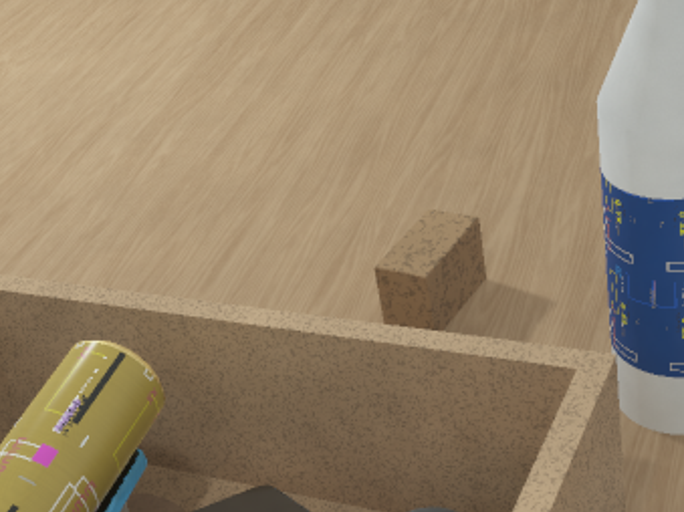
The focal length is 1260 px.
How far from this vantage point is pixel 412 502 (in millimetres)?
659

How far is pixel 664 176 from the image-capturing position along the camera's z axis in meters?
0.606

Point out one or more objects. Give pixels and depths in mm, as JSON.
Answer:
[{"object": "box", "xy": [430, 271], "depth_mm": 778}, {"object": "can", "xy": [41, 486], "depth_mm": 543}]

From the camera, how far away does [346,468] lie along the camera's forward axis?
666 mm

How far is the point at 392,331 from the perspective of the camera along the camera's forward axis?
0.610 m

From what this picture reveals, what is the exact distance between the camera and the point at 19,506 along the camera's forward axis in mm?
535
